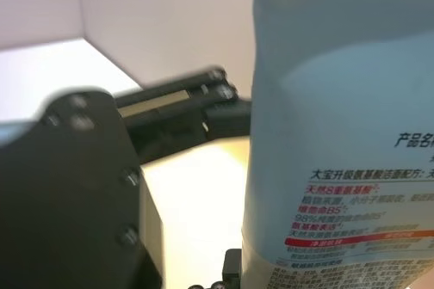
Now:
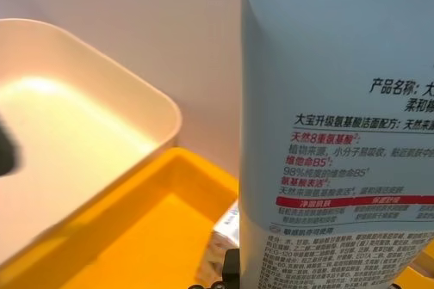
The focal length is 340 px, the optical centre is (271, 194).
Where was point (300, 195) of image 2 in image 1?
moved
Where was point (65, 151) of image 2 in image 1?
[210, 210]
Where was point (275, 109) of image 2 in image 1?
moved
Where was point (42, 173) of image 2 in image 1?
[191, 229]
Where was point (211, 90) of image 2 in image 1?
hidden
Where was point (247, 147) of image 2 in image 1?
moved
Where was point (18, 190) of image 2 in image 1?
[172, 244]
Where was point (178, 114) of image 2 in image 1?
hidden
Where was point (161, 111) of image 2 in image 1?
hidden
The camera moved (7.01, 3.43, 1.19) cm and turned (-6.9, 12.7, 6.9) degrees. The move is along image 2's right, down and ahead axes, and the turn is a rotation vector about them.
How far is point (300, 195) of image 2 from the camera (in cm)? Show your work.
In image 1: it moved, so can't triangulate
Depth ≈ 7.4 cm
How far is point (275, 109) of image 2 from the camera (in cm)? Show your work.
In image 1: it moved, so can't triangulate
Depth ≈ 6.0 cm
